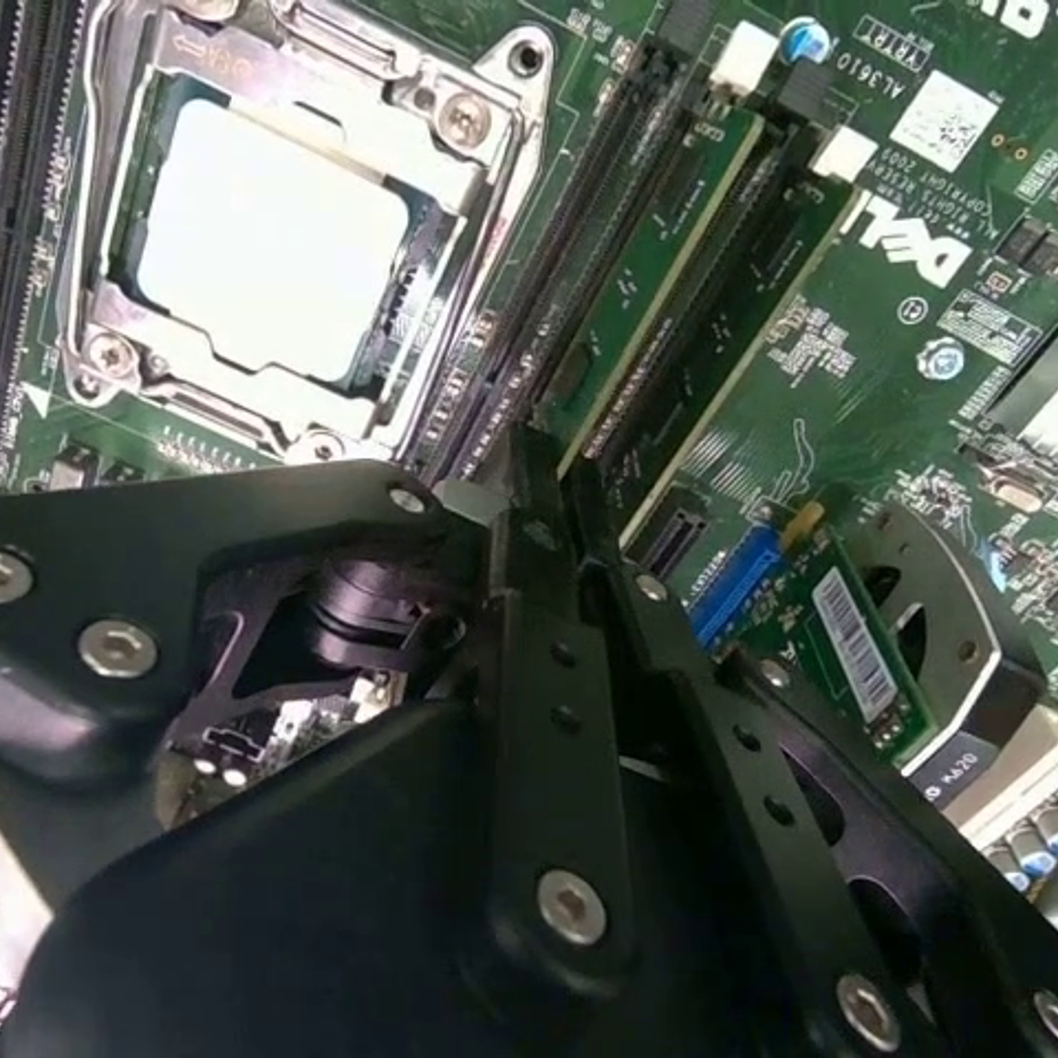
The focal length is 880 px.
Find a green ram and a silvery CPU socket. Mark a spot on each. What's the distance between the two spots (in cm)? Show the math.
Green ram: at (677, 241), depth: about 14.7 cm
Silvery CPU socket: at (292, 219), depth: about 15.5 cm
Gap across the image: about 6.7 cm
Depth gap = 15.5 - 14.7 = 0.8 cm
Total distance = sqrt(gap across the image^2 + depth gap^2) = sqrt(6.7^2 + 0.8^2) = 6.7 cm
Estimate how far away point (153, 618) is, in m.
0.076
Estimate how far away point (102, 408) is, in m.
0.186
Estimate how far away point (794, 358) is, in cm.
16.6
